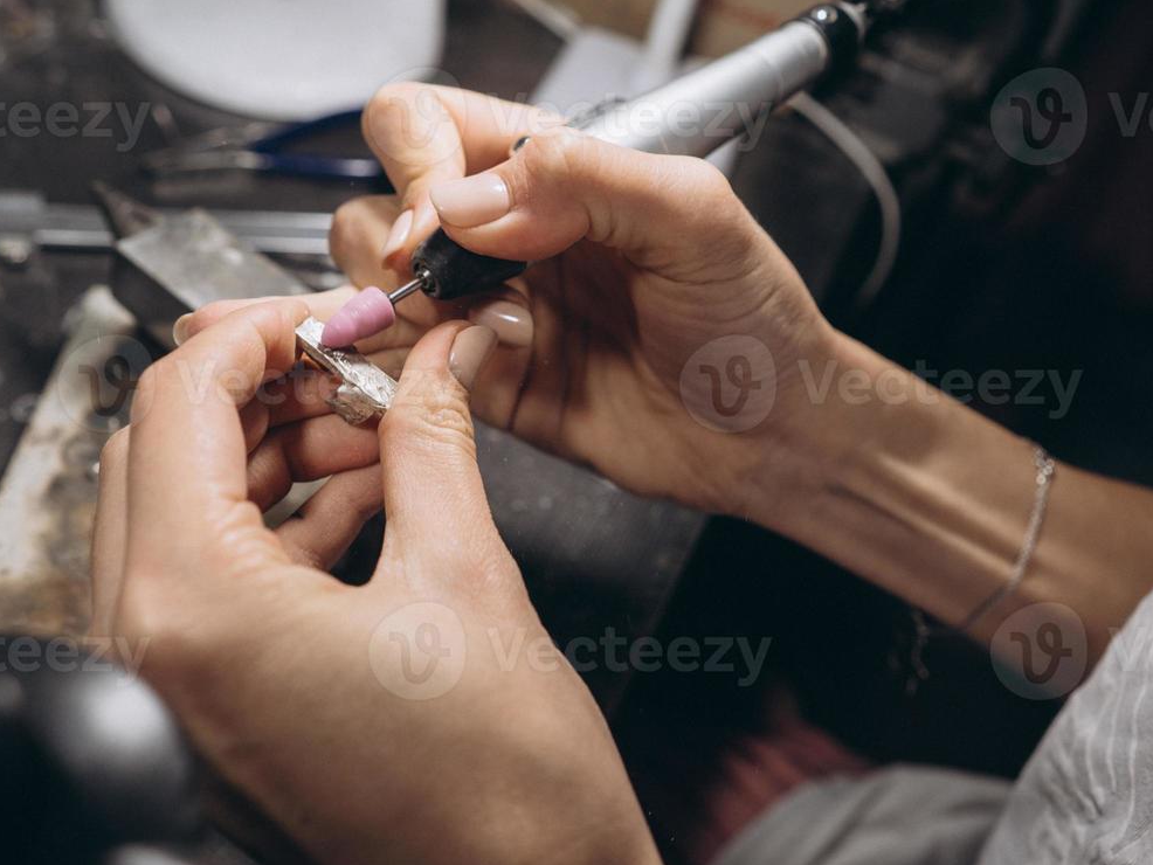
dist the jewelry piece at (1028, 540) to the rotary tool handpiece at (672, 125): 168 millimeters
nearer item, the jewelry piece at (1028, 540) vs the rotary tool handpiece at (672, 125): The rotary tool handpiece
